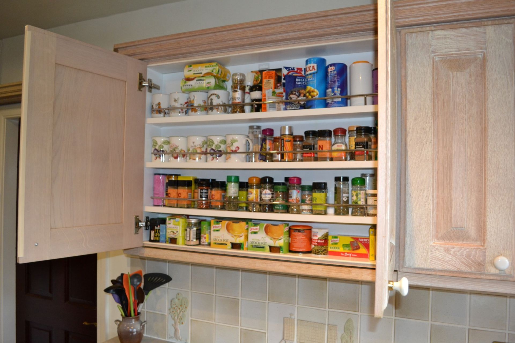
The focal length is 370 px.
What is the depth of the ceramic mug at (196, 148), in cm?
155.1
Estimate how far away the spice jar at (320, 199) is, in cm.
135.3
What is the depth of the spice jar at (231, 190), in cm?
148.7
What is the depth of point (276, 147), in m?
1.447
